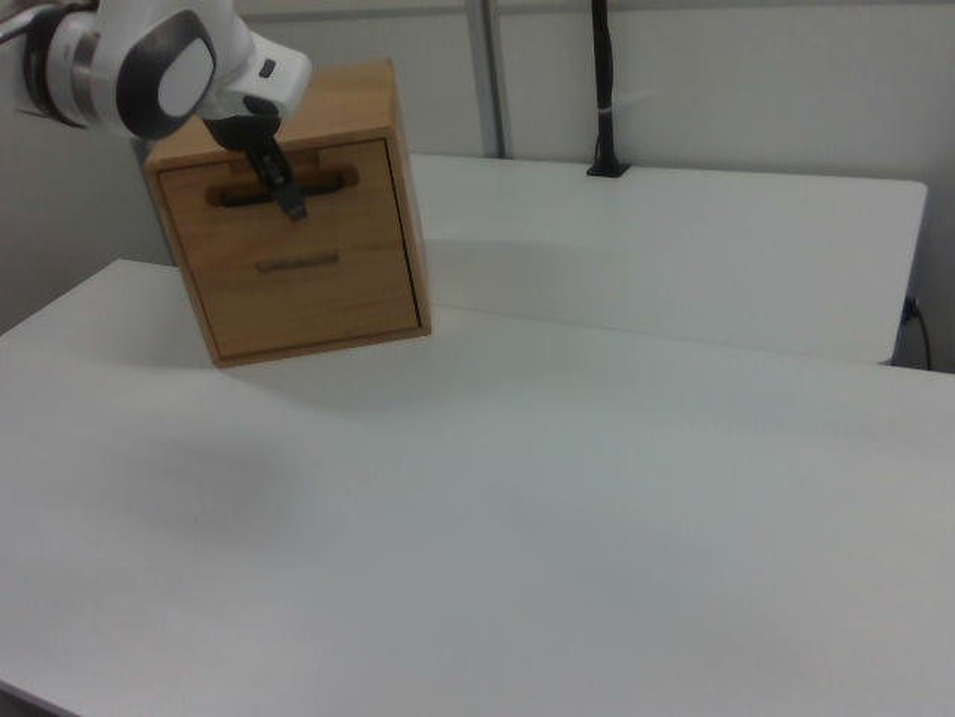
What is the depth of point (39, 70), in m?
0.743
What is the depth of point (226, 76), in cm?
82.8
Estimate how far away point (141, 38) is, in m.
0.724
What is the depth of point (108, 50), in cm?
72.0
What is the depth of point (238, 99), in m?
0.843
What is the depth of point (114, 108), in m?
0.731
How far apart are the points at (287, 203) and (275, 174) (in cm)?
4.8
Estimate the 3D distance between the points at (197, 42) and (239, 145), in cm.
16.3
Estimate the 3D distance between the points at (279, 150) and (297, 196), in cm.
5.2
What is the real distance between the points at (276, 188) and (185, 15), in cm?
21.4
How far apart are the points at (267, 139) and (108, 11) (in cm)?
21.7
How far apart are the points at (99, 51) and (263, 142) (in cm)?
21.4
